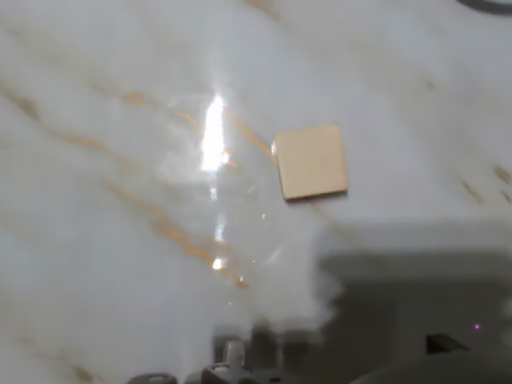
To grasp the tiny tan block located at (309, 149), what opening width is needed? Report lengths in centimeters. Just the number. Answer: 3
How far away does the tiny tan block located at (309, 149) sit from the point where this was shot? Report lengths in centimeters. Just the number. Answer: 24
